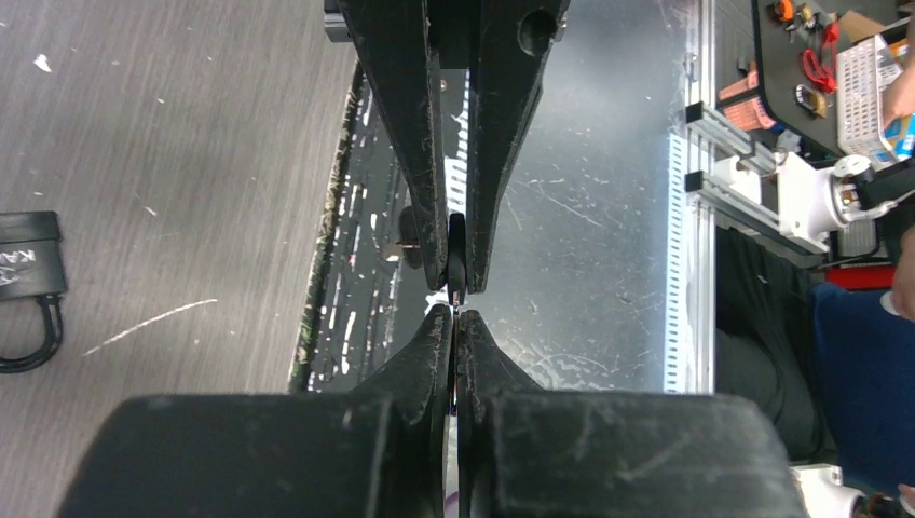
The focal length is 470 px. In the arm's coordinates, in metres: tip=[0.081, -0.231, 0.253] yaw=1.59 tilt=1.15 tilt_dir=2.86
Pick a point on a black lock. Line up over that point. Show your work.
Black lock: at (32, 277)
Spot straight below the gripper: (279, 336)
Offset right in the picture ≈ -0.139 m
Offset up in the picture ≈ 0.030 m
Picture right, in the arm's axes = (cos(yaw), sin(yaw)) = (cos(1.59), sin(1.59)) = (-0.019, 1.000)
Picture up, in the arm's axes = (-sin(yaw), cos(yaw)) = (-1.000, -0.019)
Move = offset right × picture right + offset up × picture up = -0.139 × (-0.019, 1.000) + 0.030 × (-1.000, -0.019) = (-0.027, -0.140) m
Goal = tip + move = (0.081, -0.231) + (-0.027, -0.140) = (0.054, -0.371) m
Distance to move = √((-0.027)² + (-0.140)²) = 0.143 m
Lined up already (within 0.02 m)? 0.143 ≥ 0.02, so no
